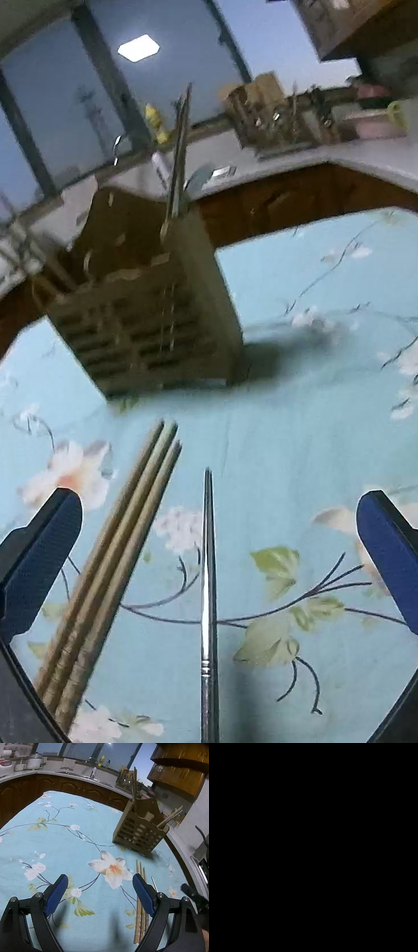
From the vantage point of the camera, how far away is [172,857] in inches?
17.99

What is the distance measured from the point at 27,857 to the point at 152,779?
1974 mm

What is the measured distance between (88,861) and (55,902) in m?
0.153

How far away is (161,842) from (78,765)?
1.706 meters

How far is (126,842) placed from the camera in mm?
314

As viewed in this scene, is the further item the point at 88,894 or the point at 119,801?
the point at 119,801

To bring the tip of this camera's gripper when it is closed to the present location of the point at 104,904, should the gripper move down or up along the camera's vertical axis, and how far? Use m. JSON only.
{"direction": "down", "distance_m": 0.071}

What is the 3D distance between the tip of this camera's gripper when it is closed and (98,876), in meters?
0.080

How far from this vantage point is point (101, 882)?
0.198m

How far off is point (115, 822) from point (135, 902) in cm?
33.6

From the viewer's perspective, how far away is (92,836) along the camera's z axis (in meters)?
0.297

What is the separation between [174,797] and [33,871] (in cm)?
179.7

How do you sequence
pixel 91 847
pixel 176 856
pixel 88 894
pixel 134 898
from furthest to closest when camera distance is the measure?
1. pixel 176 856
2. pixel 91 847
3. pixel 134 898
4. pixel 88 894

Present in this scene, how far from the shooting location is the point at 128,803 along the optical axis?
0.287 meters

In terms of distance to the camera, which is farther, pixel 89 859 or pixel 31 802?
pixel 31 802

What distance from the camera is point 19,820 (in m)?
0.211

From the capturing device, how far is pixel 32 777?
0.774m

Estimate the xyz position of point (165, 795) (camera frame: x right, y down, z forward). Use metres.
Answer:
(1.076, -0.907, 1.331)

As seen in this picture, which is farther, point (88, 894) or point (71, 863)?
point (71, 863)

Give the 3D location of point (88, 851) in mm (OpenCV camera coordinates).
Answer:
(-39, 9, 248)

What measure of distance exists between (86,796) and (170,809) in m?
1.248

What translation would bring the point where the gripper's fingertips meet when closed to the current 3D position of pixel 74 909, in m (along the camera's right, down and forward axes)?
(-0.042, 0.067, 0.006)

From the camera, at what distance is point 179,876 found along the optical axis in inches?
13.99

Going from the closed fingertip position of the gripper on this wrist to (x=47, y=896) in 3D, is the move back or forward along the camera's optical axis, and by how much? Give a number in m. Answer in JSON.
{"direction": "back", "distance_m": 0.065}

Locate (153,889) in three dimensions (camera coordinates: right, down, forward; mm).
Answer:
(47, 39, 80)

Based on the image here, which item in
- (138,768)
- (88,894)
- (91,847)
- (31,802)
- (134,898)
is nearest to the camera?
(88,894)

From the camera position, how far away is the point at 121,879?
0.225 m
